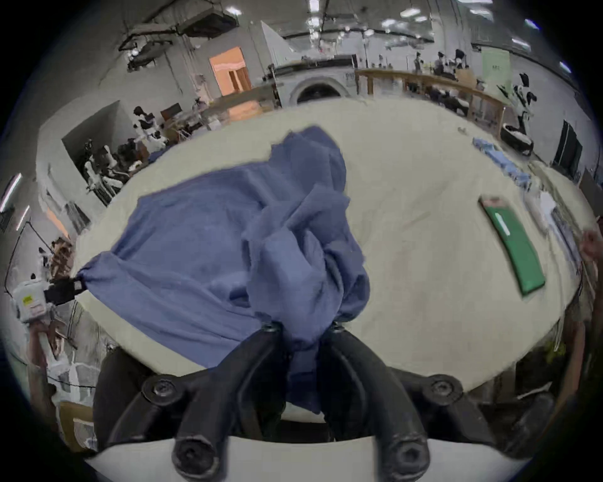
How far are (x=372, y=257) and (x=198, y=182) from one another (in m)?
0.305

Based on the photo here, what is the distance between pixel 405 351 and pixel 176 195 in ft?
1.311

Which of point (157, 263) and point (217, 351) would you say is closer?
point (217, 351)

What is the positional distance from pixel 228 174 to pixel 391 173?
0.853ft

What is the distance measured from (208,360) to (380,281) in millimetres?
176

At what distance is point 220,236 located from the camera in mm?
202

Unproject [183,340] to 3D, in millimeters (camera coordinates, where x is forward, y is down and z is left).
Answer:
(133, 97, 116)

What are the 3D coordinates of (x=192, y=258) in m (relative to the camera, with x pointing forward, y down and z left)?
(0.189, 0.020, 0.132)

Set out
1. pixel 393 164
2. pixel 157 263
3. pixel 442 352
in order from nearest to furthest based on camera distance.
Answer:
pixel 442 352
pixel 157 263
pixel 393 164

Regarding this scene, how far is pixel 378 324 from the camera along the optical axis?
5.34 inches

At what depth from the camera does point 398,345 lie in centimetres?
12.1

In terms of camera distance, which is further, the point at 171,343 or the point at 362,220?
the point at 362,220

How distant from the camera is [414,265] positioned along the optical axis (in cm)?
16.1

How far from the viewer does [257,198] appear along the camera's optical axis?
22.0 centimetres

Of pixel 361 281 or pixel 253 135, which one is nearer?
pixel 361 281

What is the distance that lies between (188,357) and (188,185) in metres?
0.291

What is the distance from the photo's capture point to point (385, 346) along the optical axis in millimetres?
123

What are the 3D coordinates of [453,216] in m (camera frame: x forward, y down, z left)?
(0.183, -0.035, -0.207)

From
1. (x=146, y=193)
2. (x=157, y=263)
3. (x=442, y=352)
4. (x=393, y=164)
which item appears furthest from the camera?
(x=146, y=193)

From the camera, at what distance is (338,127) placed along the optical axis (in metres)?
0.397

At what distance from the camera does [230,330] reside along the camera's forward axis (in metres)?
0.132

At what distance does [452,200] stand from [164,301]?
15.82 inches

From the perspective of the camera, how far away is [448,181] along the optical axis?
222 millimetres
